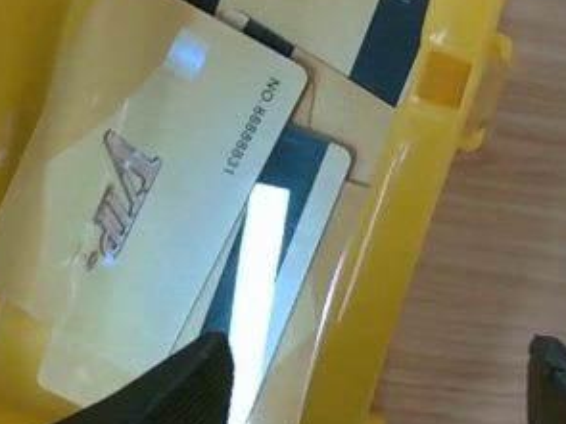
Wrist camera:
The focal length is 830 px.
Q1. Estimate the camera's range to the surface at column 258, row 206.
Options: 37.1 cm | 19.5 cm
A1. 19.5 cm

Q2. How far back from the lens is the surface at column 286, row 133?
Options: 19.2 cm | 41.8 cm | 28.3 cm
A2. 19.2 cm

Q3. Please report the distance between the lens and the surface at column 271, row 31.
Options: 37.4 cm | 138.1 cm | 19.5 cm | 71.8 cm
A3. 19.5 cm

